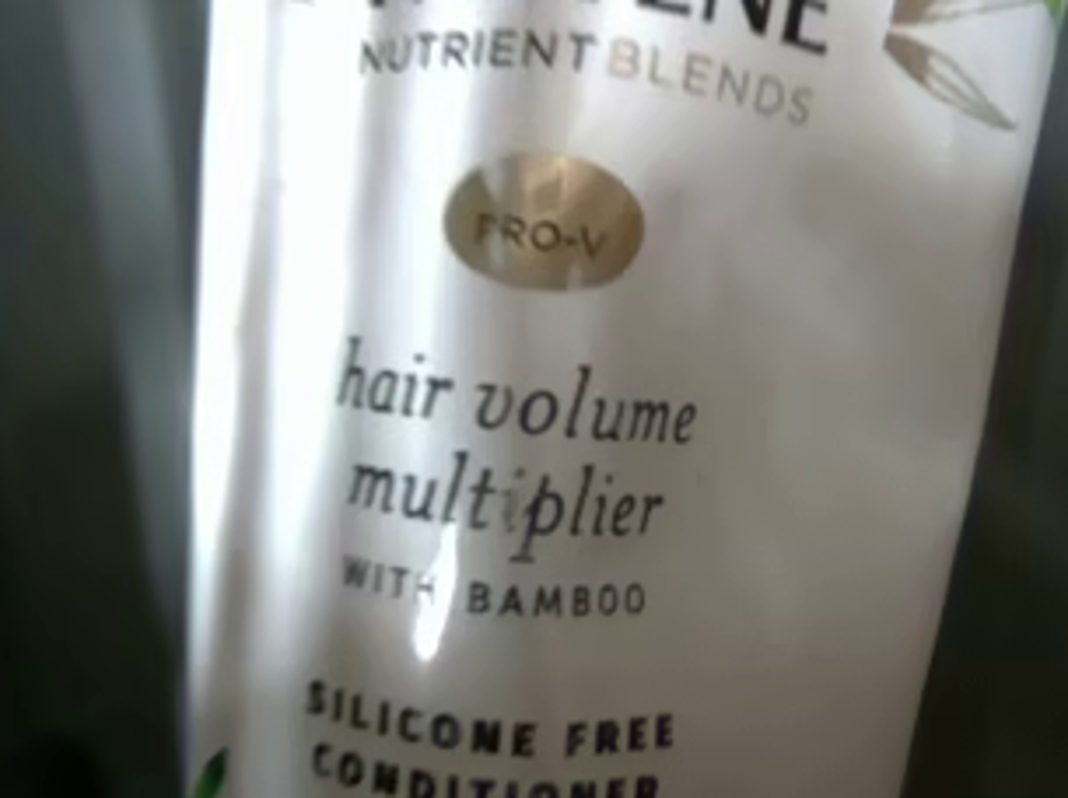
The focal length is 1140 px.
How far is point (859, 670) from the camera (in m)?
0.084
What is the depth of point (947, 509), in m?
0.090
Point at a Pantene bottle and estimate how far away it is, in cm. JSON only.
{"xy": [635, 5], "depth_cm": 7.4}
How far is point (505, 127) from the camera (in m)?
0.075
